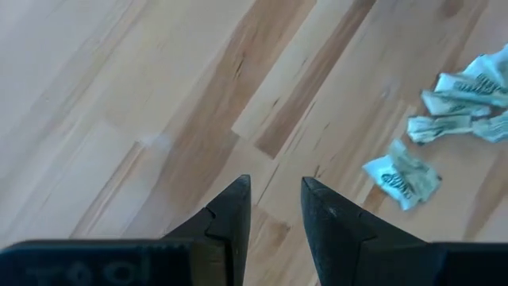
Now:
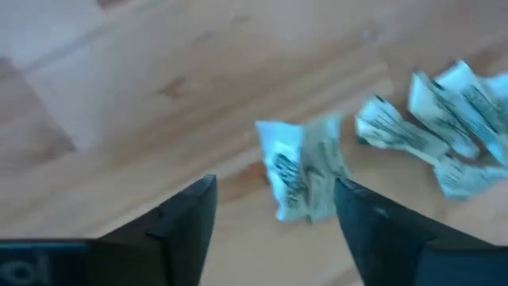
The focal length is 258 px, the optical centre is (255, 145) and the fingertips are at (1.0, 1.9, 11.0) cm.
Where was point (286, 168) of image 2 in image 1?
[392, 180]
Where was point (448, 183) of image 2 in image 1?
[489, 134]
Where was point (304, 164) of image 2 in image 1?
[399, 172]
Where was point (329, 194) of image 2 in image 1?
[423, 181]
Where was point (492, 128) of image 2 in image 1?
[485, 93]
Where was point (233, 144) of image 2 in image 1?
[357, 183]
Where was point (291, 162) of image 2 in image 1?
[392, 175]
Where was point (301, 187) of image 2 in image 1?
[406, 185]
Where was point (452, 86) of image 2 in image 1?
[445, 88]
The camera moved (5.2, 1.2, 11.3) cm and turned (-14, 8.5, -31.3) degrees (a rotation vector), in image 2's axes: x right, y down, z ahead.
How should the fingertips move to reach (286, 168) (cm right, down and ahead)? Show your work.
Match in image 1: (392, 180)
Lens distortion: small
With the camera's turn undone = (392, 180) rotated by (14, -8.5, 31.3) degrees = (326, 170)
Parallax in x = 326 − 286 = 40 px
Pixels from centre = 326 − 255 = 71 px
Depth = (focal length × move right − pixels from centre × move ahead) ÷ parallax = (258 × 5.2 − 71 × 11.3) ÷ 40 = (1341.6 − 802.3) ÷ 40 = 539.3 ÷ 40 = 13.5 cm
Right of the camera = (x − centre x) × depth ÷ focal length = (286 − 255) × 13.5 ÷ 258 = 1.6 cm
Down from the camera = (y − centre y) × depth ÷ focal length = (168 − 145) × 13.5 ÷ 258 = 1.2 cm
Offset = (right, down, depth) − fingertips = (1.6, 1.2, 13.5) − (1.0, 1.9, 11.0) = (0.6, -0.7, 2.5) cm
If I closed now, would that point be between the fingertips? no
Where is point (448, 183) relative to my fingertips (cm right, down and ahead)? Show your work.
Match in image 1: (489, 134)
Lens distortion: small
With the camera's turn undone = (489, 134) rotated by (14, -8.5, 31.3) degrees = (417, 178)
Parallax in x = 417 − 448 = -31 px
Pixels from centre = 417 − 255 = 162 px
Depth = (focal length × move right − pixels from centre × move ahead) ÷ parallax = (258 × 5.2 − 162 × 11.3) ÷ (-31) = (1341.6 − 1830.6) ÷ (-31) = -489 ÷ (-31) = 15.8 cm
Right of the camera ≈ 12.0 cm
Down from the camera ≈ 2.3 cm
Offset = (right, down, depth) − fingertips = (12.0, 2.3, 15.8) − (1.0, 1.9, 11.0) = (11.0, 0.4, 4.8) cm
If I closed now, would that point be between the fingertips? no
